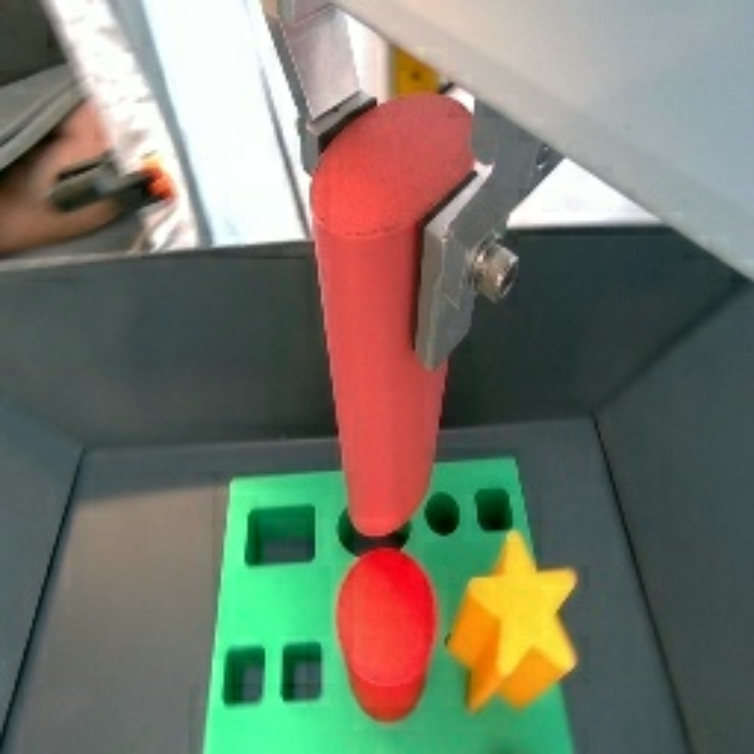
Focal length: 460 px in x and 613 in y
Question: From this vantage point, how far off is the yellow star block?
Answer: Roughly 21.9 cm

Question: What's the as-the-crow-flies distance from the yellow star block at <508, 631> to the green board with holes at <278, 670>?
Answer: Roughly 16.4 cm

